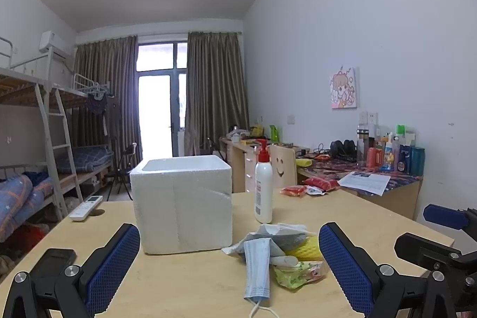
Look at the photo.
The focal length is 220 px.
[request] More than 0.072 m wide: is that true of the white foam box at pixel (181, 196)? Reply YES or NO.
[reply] YES
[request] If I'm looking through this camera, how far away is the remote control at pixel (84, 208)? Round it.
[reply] Close to 52 cm.
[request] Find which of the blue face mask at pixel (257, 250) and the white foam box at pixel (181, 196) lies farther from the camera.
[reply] The white foam box, by depth.
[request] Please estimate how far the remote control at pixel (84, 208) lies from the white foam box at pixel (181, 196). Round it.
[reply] Looks like 39 cm.
